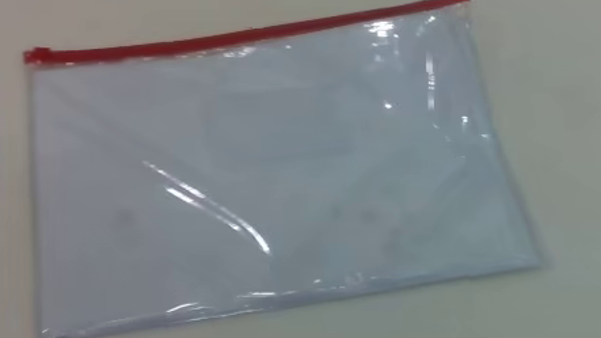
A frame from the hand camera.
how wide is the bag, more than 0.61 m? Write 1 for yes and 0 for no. 0
